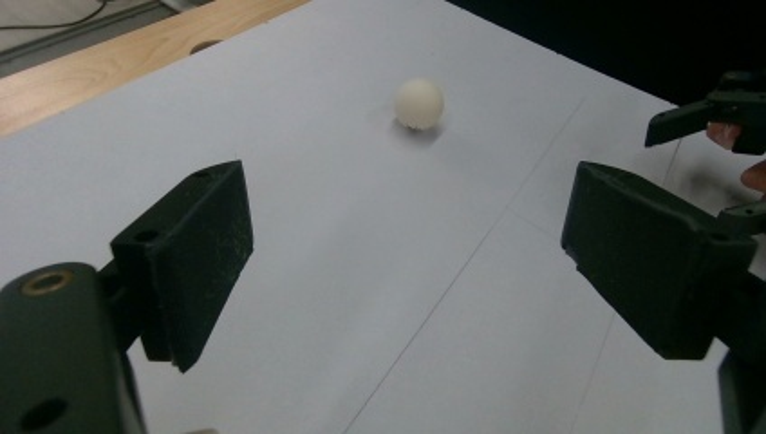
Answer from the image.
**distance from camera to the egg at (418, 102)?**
about 29.8cm

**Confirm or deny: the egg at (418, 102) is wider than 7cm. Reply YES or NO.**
NO

